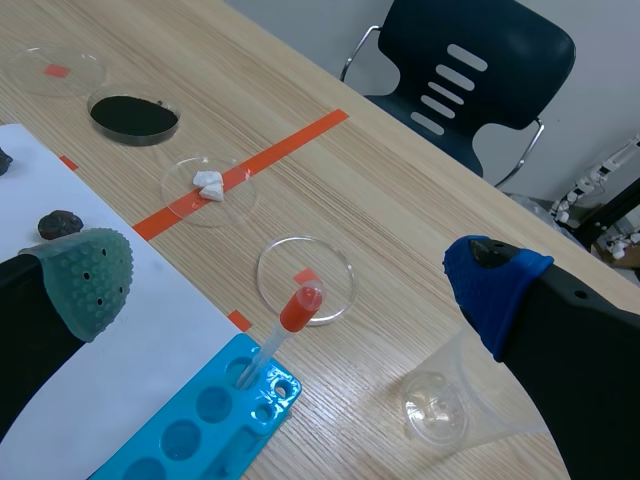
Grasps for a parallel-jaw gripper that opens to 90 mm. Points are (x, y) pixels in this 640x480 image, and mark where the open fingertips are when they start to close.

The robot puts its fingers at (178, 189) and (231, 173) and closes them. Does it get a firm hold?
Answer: Yes

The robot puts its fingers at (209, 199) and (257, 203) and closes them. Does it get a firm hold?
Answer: No

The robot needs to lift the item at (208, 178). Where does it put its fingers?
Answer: [[180, 176], [237, 198]]

